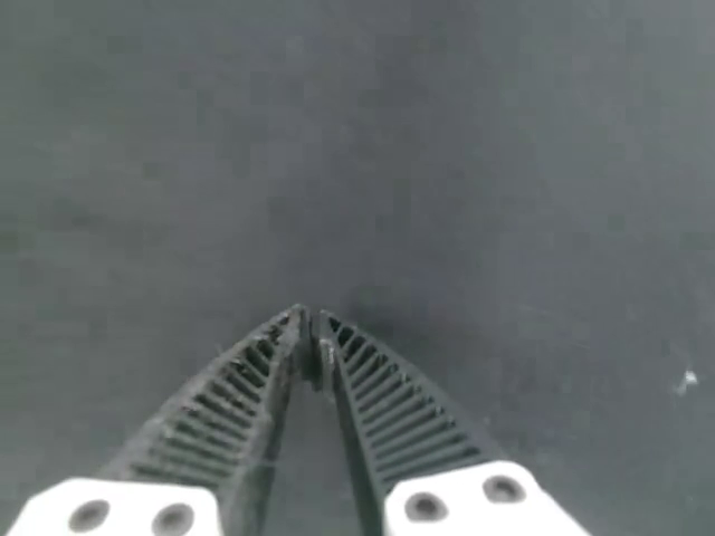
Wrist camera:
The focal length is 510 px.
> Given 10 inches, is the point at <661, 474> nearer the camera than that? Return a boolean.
True
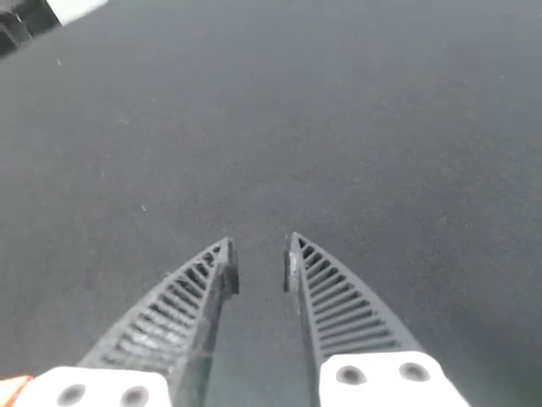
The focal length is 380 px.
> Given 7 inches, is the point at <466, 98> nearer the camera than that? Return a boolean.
False
